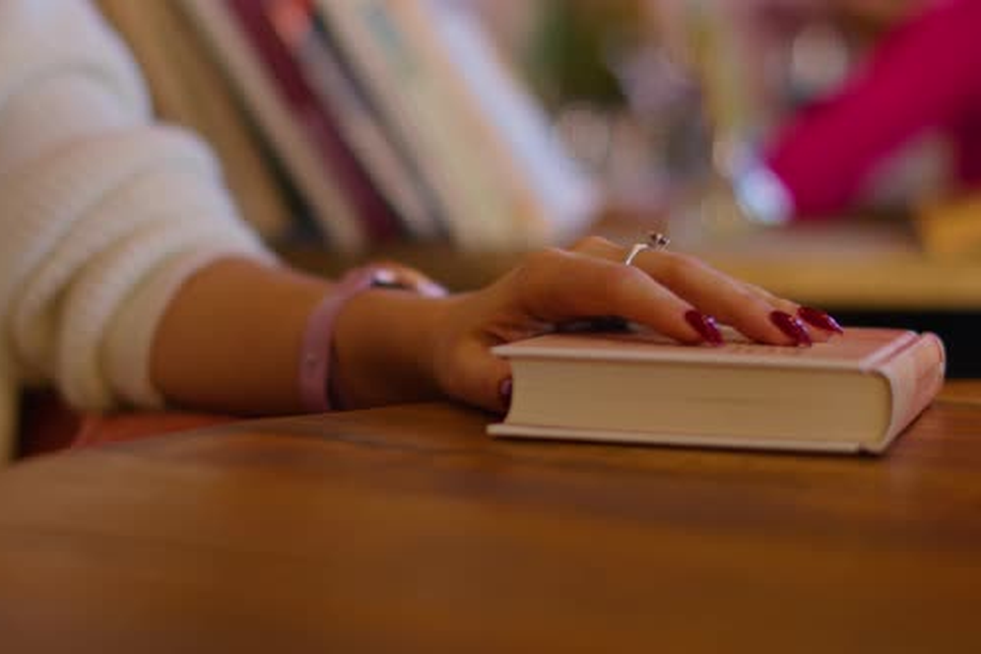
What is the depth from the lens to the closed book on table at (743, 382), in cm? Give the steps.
Opposite edges: (510, 387), (942, 387)
Physical size parallel to the image plane ≈ 22.5 cm
Size in the image = 942 - 510 = 432 px
Focal length ≈ 3300 px
Distance from the camera = focal length · physical size / size in the image = 3300 · 22.5 / 432 = 171.9 cm
